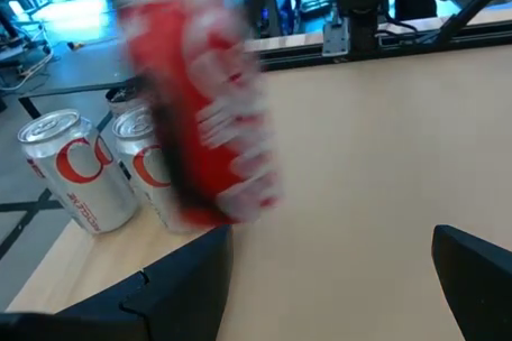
- For the silver can at pixel column 137, row 147 and the red can at pixel column 195, row 66 to be equally far from the camera by moving only the silver can at pixel column 137, row 147, should the silver can at pixel column 137, row 147 go toward the camera or away from the camera?
(1) away from the camera (2) toward the camera
- 2
- If a depth map placed the silver can at pixel column 137, row 147 at the distance where the red can at pixel column 195, row 66 really is, would the mapped distance for the silver can at pixel column 137, row 147 be too low or too high?
(1) too low (2) too high
- 1
- In the camera view, which side of the red can at pixel column 195, row 66, right or left, faces away from the gripper?
(1) right (2) left
- 2
- If y grows downward from the top of the photo, does the red can at pixel column 195, row 66 have a smaller y than the silver can at pixel column 137, row 147?
(1) no (2) yes
- 2
